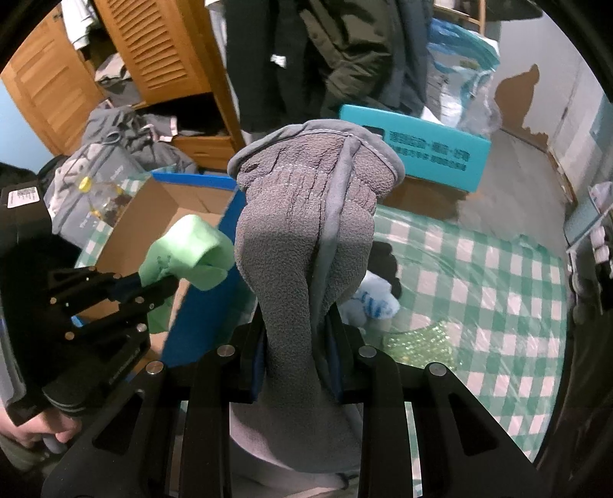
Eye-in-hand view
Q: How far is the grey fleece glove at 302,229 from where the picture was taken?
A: around 9.8 cm
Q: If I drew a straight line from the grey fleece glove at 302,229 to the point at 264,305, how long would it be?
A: around 3.6 cm
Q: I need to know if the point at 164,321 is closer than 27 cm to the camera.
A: yes
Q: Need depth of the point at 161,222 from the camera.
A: around 43.0 cm
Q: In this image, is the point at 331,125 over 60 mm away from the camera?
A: yes
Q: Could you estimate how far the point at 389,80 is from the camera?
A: around 37.4 cm
